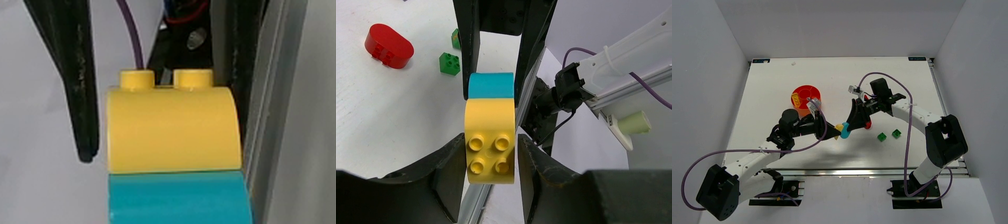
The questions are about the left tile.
- Give your best guess for how wide the yellow lego near (173,127) is. A rough figure will do.
- 31 millimetres.
